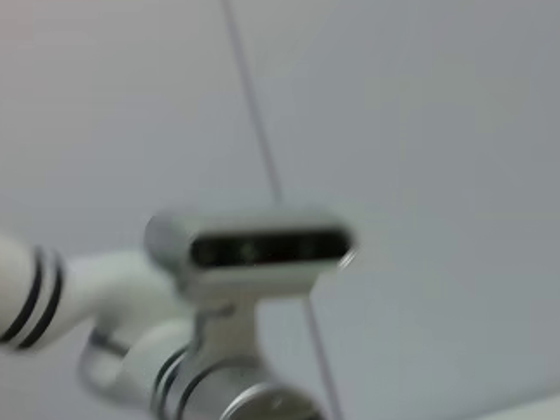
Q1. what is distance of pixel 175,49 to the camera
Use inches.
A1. Roughly 33.7 in.

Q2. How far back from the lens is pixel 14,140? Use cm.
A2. Roughly 84.0 cm.

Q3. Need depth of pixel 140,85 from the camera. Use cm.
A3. Roughly 85.3 cm.

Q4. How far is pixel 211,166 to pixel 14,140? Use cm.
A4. Roughly 15.1 cm.

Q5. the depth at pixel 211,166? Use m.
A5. Roughly 0.864 m.

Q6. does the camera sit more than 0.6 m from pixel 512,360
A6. Yep.

